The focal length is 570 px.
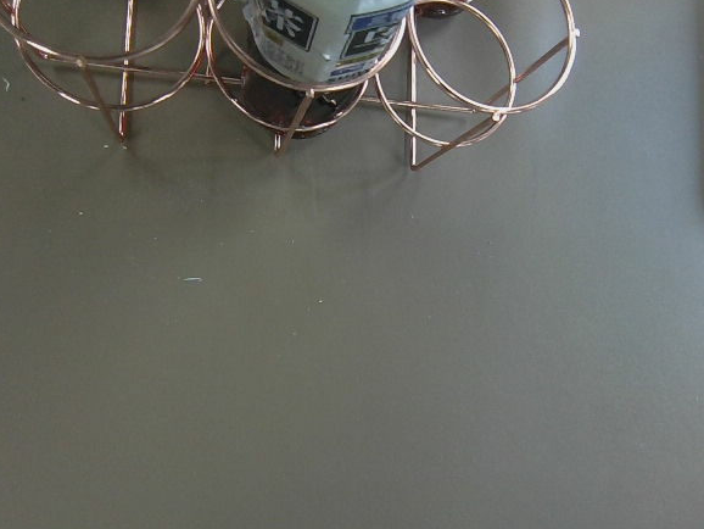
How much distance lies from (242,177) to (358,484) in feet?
0.666

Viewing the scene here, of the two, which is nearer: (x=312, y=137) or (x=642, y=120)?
(x=312, y=137)

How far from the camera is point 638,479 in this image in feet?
1.322

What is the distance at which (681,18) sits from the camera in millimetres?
445

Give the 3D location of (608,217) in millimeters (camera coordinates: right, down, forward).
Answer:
(189, -35, 414)

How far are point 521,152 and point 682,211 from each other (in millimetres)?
143

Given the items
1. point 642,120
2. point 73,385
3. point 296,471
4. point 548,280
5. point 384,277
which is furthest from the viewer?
point 642,120

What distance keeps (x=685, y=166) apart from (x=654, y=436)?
207 millimetres

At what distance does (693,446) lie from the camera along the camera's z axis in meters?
0.417

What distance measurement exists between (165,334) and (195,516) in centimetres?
10.6

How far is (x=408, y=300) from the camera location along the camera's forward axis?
0.371 meters

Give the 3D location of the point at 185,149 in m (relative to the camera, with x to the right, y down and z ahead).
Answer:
(-0.100, -0.069, 0.342)

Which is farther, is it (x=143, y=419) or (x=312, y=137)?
(x=312, y=137)

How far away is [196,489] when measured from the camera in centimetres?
32.9

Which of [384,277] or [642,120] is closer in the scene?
[384,277]

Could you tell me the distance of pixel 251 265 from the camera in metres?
0.347

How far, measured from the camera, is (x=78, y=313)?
32.1 cm

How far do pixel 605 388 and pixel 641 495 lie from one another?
8.2cm

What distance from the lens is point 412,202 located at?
376 millimetres

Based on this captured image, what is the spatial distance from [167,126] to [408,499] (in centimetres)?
27.5

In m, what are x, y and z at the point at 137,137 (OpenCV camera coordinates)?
(-0.126, -0.075, 0.335)

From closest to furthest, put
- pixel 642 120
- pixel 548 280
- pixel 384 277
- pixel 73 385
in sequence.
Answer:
pixel 73 385 → pixel 384 277 → pixel 548 280 → pixel 642 120

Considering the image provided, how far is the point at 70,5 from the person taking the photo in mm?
331
